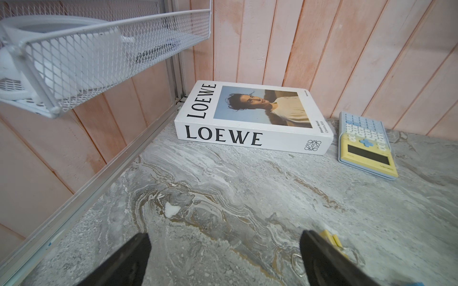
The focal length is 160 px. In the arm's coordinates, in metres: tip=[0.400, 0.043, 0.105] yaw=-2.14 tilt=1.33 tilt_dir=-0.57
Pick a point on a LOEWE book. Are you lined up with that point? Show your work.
LOEWE book: at (247, 118)
Spot straight below the gripper: (222, 280)
Error right in the picture ≈ 0.041 m
Error up in the picture ≈ 0.205 m
Picture right, in the arm's axes = (cos(yaw), sin(yaw)) = (cos(-2.14), sin(-2.14)) = (-0.539, -0.842)
Picture up, in the arm's axes = (-sin(yaw), cos(yaw)) = (0.842, -0.539)
Move = error right × picture right + error up × picture up = 0.041 × (-0.539, -0.842) + 0.205 × (0.842, -0.539) = (0.151, -0.145) m
New position = tip + move = (0.400, 0.043) + (0.151, -0.145) = (0.551, -0.102) m
Distance to move = √(0.151² + (-0.145)²) = 0.209 m
Lined up (within 0.02 m)? 0.209 ≥ 0.02, so no
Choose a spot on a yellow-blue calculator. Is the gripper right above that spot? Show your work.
Yellow-blue calculator: at (364, 146)
Spot straight below the gripper: (222, 280)
Error right in the picture ≈ 0.248 m
Error up in the picture ≈ 0.175 m
Picture right, in the arm's axes = (cos(yaw), sin(yaw)) = (cos(-2.14), sin(-2.14)) = (-0.539, -0.842)
Picture up, in the arm's axes = (-sin(yaw), cos(yaw)) = (0.842, -0.539)
Move = error right × picture right + error up × picture up = 0.248 × (-0.539, -0.842) + 0.175 × (0.842, -0.539) = (0.014, -0.303) m
New position = tip + move = (0.400, 0.043) + (0.014, -0.303) = (0.414, -0.260) m
Distance to move = √(0.014² + (-0.303)²) = 0.303 m
Lined up (within 0.02 m)? 0.303 ≥ 0.02, so no
